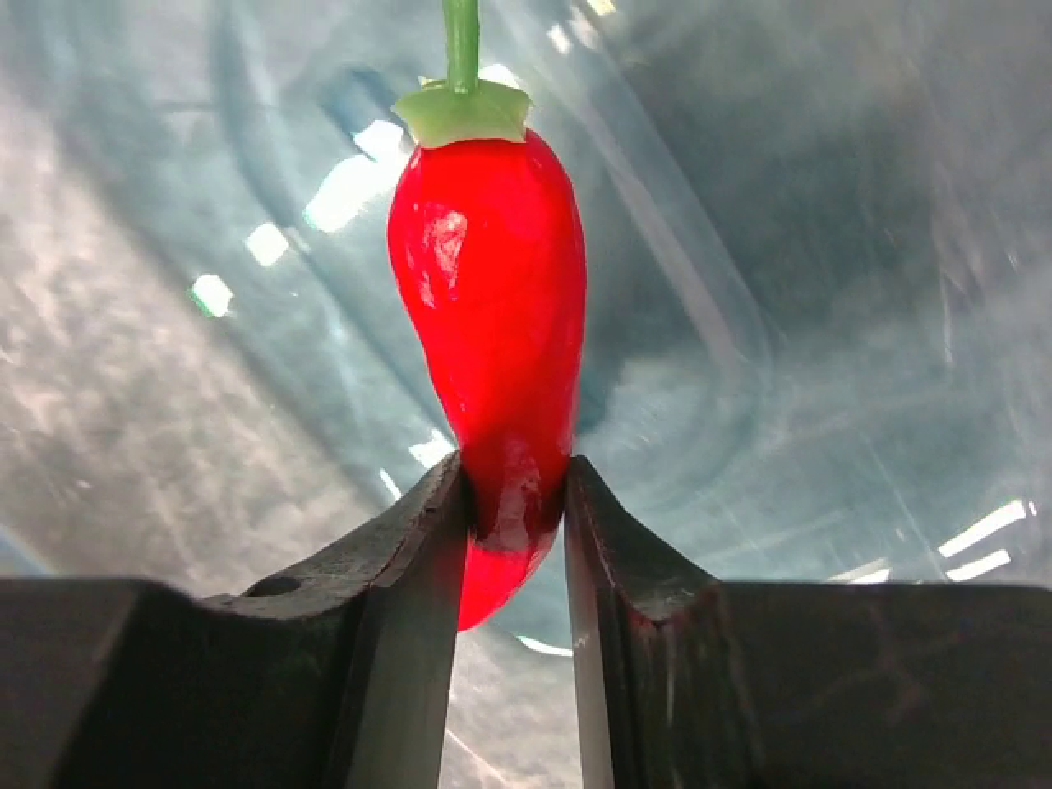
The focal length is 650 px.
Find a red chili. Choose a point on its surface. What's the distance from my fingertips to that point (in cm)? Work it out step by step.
Where the fingertips would meet: pixel (515, 471), depth ≈ 14.9 cm
Red chili: pixel (484, 226), depth ≈ 9.2 cm
Forward = object depth - fingertip depth = 9.2 - 14.9 = -5.7 cm
Right of the fingertips ≈ -0.2 cm
Down from the fingertips ≈ -4.2 cm
Distance = sqrt(forward^2 + right^2 + down^2) = sqrt((-5.7)^2 + (-0.2)^2 + (-4.2)^2) = 7.1 cm
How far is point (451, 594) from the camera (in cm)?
11.7
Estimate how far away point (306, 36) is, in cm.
15.6
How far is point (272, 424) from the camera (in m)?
0.219
